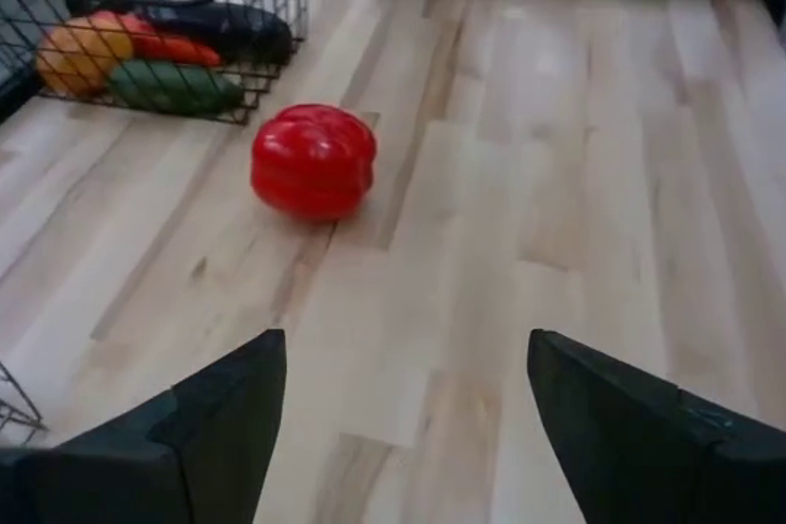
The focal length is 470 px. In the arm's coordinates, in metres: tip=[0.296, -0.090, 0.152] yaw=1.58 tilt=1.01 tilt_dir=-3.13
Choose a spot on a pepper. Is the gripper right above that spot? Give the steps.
Pepper: at (315, 143)
Going straight down, the gripper lands at: (390, 502)
Gap right in the image: about -0.045 m
Gap up in the image: about 0.200 m
Image right, in the arm's axes = (cos(yaw), sin(yaw)) = (cos(1.58), sin(1.58)) = (-0.009, 1.000)
Image up, in the arm's axes = (-sin(yaw), cos(yaw)) = (-1.000, -0.009)
Move = gap right * image right + gap up * image up = -0.045 * (-0.009, 1.000) + 0.200 * (-1.000, -0.009) = (-0.200, -0.047) m
New position = tip + move = (0.296, -0.090) + (-0.200, -0.047) = (0.096, -0.137) m
Length of the move = sqrt((-0.200)^2 + (-0.047)^2) = 0.205 m
Lined up (within 0.02 m)? 0.205 >= 0.02, so no
